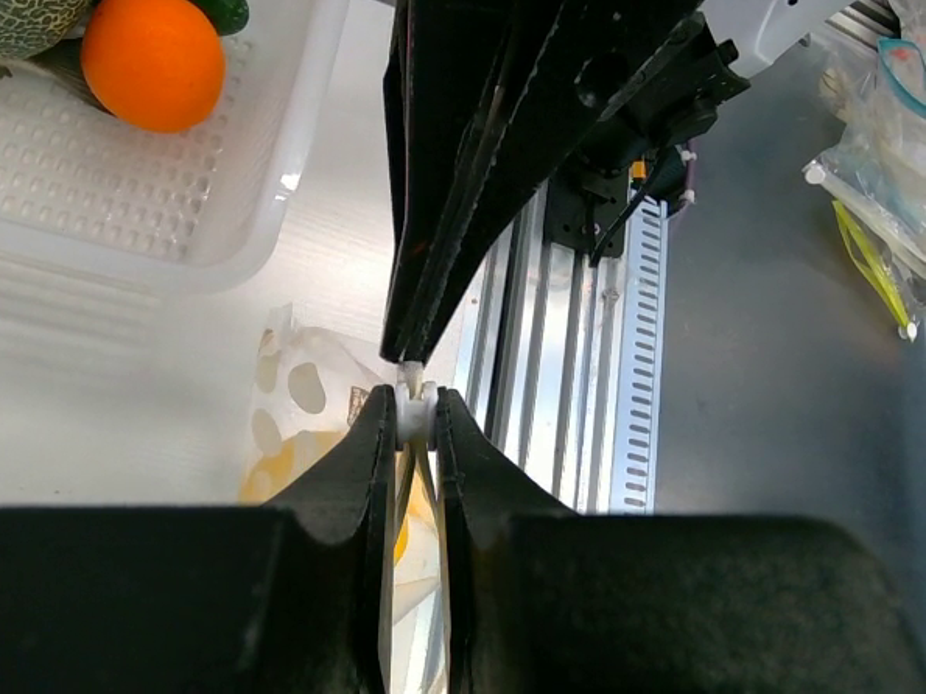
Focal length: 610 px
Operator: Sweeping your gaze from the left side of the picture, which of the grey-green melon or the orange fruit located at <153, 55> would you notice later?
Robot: The orange fruit
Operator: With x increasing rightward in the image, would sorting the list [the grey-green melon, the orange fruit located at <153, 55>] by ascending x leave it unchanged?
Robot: Yes
